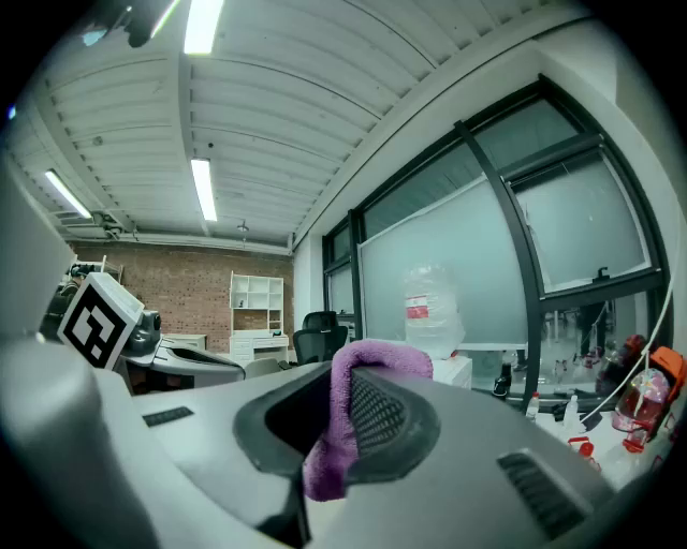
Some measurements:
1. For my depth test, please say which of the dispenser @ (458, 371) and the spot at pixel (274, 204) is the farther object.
the spot at pixel (274, 204)
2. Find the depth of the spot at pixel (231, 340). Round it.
2.2 m
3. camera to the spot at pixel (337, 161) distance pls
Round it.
1.7 m
